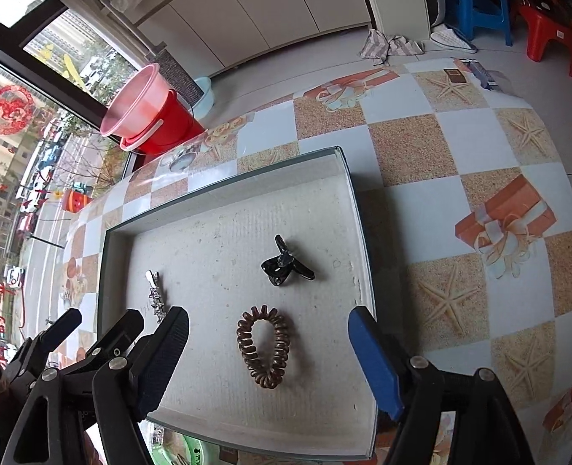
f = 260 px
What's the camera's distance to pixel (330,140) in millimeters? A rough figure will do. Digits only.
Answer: 219
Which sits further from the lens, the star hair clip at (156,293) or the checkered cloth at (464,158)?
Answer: star hair clip
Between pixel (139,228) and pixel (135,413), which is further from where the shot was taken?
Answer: pixel (139,228)
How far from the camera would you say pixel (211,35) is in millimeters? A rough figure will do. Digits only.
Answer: 1034
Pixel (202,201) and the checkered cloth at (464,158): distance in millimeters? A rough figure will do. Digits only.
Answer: 235
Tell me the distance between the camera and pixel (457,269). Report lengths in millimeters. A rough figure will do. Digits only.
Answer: 151
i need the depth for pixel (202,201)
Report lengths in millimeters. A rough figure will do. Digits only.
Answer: 233
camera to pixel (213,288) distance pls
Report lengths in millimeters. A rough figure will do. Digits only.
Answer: 217
